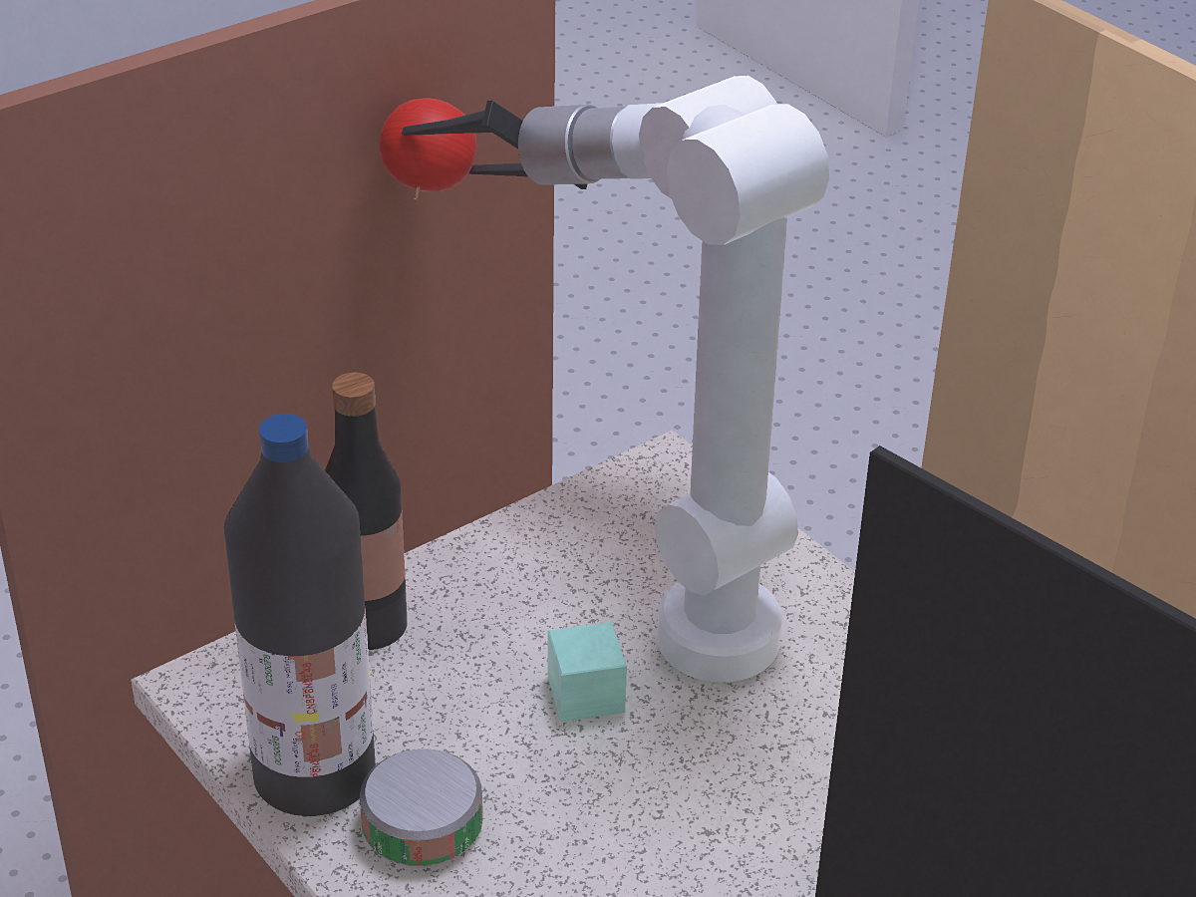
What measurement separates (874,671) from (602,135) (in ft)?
1.892

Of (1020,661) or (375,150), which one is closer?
(1020,661)

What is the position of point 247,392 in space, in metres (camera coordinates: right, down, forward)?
(-0.296, -0.048, 1.784)

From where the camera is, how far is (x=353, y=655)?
1.424 metres

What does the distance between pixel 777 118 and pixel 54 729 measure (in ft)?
2.896

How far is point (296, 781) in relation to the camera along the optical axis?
147.1 cm

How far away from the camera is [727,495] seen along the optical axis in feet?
4.973

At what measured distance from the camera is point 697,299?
3.356 metres

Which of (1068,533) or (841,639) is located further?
(1068,533)

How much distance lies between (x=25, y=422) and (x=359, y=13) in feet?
1.356

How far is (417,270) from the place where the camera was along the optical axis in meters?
1.835

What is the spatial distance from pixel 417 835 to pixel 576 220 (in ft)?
7.213

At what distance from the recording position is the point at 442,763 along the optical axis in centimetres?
148.6

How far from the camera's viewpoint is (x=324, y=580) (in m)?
1.365

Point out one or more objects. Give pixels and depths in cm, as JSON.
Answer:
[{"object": "bottle", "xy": [374, 504], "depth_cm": 154.4}, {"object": "cube", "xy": [586, 671], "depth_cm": 154.3}]

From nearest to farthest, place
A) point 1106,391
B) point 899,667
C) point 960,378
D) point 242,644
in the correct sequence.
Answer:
point 899,667 → point 242,644 → point 1106,391 → point 960,378

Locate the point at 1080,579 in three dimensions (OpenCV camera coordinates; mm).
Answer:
(227, 62, 994)

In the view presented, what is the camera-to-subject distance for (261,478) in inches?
52.95
